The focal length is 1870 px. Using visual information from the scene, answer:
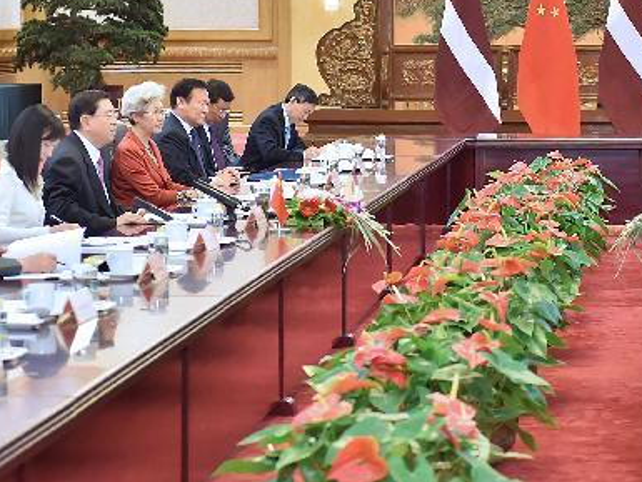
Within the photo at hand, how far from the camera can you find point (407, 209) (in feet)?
33.3

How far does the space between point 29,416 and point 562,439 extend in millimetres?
2732

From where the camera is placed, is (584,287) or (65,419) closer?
(65,419)

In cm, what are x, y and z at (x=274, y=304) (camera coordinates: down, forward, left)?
(19, 565, 14)

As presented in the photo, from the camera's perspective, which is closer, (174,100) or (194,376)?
(194,376)

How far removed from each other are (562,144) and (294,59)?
582 centimetres

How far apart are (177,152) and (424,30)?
784 cm

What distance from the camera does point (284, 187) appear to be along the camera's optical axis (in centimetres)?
648

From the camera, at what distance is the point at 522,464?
5.19 meters

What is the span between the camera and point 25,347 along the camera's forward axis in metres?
3.75

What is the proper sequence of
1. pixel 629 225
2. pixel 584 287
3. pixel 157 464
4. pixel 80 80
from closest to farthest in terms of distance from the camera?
pixel 157 464, pixel 629 225, pixel 584 287, pixel 80 80

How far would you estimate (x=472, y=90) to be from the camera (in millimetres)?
12103

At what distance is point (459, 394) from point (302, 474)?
1182 millimetres

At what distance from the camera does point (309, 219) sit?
621cm

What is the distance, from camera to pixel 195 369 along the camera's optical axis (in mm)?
4613

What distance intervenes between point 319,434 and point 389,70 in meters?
13.1

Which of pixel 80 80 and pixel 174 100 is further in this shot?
pixel 80 80

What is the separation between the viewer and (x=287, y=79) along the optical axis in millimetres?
16899

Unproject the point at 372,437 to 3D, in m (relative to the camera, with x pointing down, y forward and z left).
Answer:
(0.26, 2.46, -0.07)

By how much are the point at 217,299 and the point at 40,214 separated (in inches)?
72.0

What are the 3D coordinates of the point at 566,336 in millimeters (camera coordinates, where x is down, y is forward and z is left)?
(377, 7354, -969)

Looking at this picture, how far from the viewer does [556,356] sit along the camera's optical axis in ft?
22.7

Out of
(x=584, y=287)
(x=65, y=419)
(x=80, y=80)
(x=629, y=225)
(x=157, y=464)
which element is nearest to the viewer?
(x=65, y=419)
